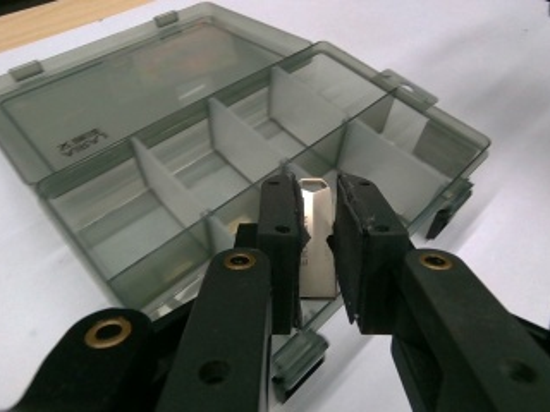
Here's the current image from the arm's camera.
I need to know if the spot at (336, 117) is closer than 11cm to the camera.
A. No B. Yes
A.
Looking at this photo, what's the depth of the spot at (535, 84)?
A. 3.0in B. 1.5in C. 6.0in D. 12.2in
D.
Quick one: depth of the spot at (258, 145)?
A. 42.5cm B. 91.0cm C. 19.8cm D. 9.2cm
C.
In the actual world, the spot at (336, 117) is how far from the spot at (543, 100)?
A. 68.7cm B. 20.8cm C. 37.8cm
B.
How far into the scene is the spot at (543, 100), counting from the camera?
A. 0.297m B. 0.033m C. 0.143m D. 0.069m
A.
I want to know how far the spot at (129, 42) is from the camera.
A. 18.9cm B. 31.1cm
B.
